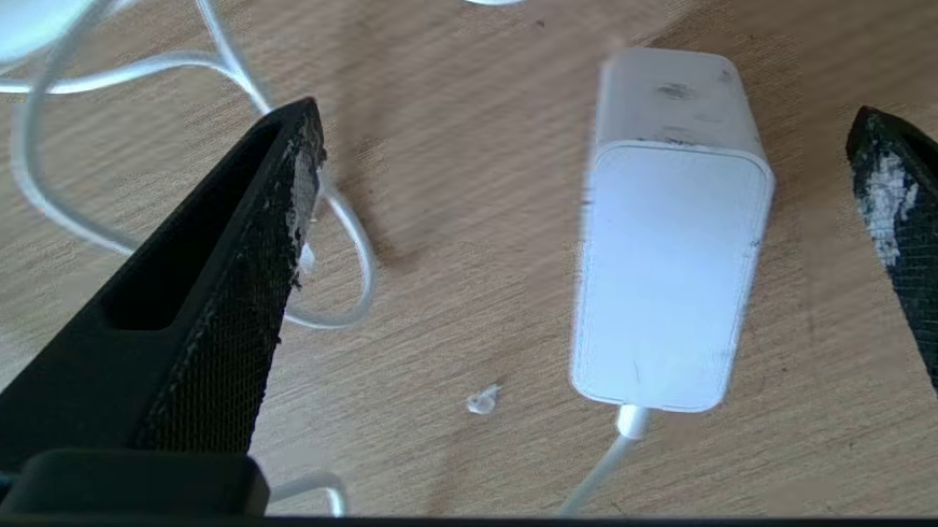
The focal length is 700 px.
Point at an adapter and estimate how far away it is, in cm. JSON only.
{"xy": [671, 231], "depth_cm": 10.6}
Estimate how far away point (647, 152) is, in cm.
10.2
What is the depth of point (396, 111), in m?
0.16
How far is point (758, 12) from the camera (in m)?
0.15
